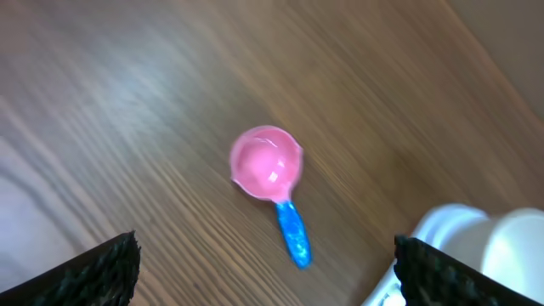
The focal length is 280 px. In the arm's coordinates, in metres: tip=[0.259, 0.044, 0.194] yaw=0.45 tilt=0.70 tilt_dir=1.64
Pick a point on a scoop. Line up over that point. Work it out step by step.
Scoop: pixel (267, 150)
Spot straight below the gripper: (212, 220)
Offset right in the picture ≈ 0.054 m
Offset up in the picture ≈ 0.076 m
Picture right, in the arm's axes = (cos(yaw), sin(yaw)) = (cos(0.45), sin(0.45)) = (0.900, 0.435)
Picture up, in the arm's axes = (-sin(yaw), cos(yaw)) = (-0.435, 0.900)
Move = offset right · picture right + offset up · picture up = 0.054 · (0.900, 0.435) + 0.076 · (-0.435, 0.900) = (0.016, 0.092) m
Goal = tip + move = (0.259, 0.044) + (0.016, 0.092) = (0.275, 0.136) m
Length of the move = √(0.016² + 0.092²) = 0.093 m
Lined up to begin with (within 0.02 m)? 0.093 ≥ 0.02, so no
